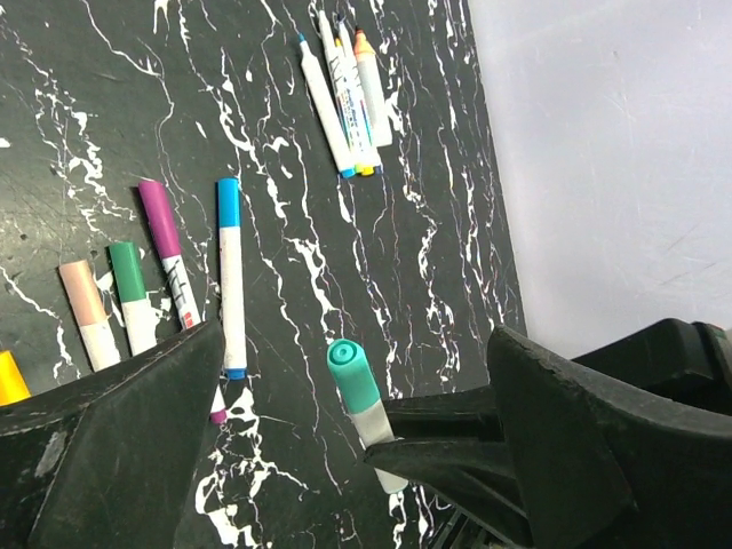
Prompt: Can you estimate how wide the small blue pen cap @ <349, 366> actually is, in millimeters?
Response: 12

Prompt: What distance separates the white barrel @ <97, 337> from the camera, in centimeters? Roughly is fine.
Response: 21

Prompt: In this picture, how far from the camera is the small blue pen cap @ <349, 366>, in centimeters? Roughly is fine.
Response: 14

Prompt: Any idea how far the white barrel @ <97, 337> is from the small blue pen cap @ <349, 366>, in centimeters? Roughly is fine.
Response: 14

